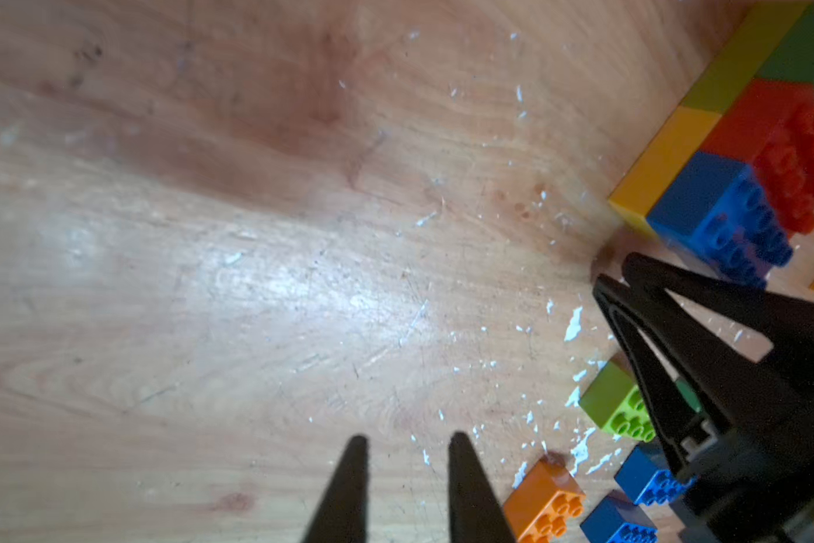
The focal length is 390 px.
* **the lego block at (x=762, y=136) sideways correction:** 13 centimetres right
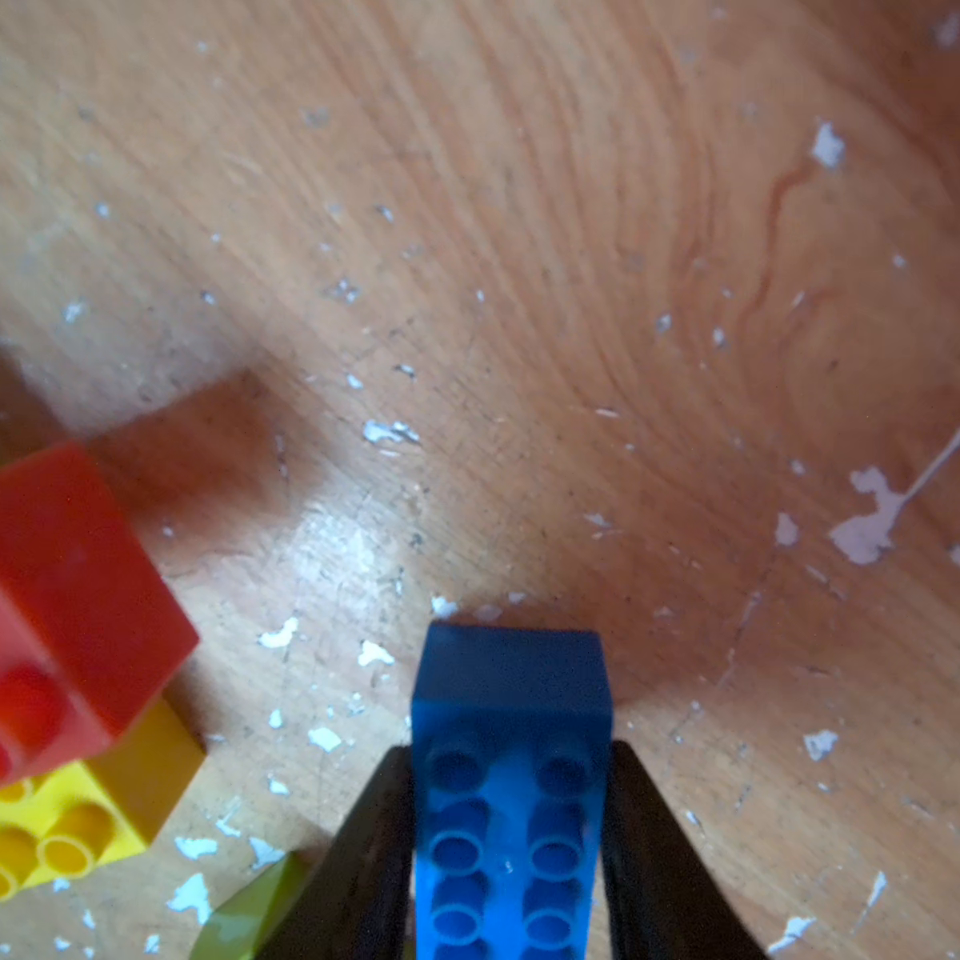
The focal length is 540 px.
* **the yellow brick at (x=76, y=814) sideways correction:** 7 centimetres left
